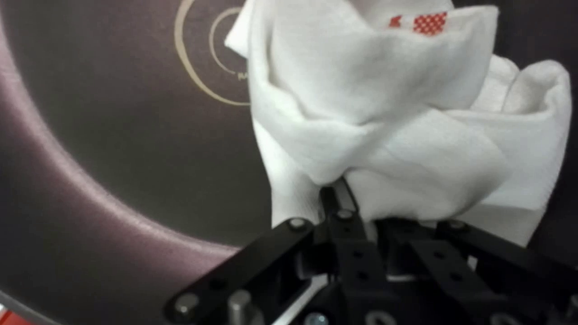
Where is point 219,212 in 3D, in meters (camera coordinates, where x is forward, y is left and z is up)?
(0.189, 0.040, -0.028)

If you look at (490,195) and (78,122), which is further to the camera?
(78,122)

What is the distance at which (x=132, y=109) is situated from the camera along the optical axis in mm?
167

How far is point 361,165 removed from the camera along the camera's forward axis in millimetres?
137

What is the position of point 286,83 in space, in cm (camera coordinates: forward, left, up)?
(13.3, 0.1, 3.2)

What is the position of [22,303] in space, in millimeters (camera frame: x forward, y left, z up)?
(133, 107, -56)

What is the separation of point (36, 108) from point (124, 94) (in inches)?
1.77

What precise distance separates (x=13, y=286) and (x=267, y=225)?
0.115m

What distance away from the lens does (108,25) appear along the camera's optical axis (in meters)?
0.151

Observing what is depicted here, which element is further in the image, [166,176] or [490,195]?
[166,176]

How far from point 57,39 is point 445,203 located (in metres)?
0.184

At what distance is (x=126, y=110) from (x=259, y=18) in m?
0.085

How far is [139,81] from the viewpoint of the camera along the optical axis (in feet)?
0.529

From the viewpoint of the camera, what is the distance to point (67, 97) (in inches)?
6.48

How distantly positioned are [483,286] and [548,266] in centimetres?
3.4

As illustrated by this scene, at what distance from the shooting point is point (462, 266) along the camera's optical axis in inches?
3.70

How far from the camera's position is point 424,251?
0.330ft

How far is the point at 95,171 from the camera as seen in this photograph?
0.179 meters

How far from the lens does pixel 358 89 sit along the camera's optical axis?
123 mm

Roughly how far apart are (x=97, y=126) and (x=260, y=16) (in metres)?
0.103

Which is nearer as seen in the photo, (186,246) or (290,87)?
(290,87)
